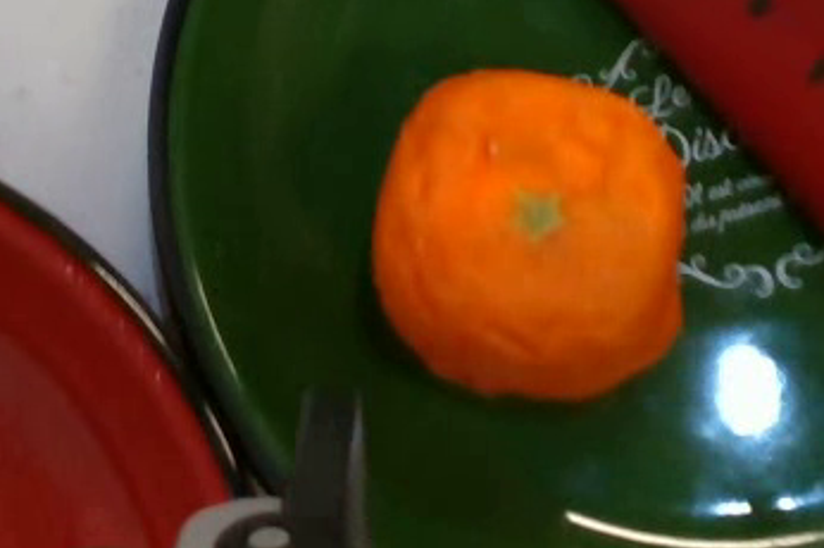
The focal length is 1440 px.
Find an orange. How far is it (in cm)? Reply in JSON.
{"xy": [529, 227], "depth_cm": 25.5}
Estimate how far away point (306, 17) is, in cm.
31.4
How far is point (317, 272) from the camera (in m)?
0.300
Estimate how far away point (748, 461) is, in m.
0.287
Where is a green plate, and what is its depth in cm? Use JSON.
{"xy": [772, 494], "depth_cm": 28.4}
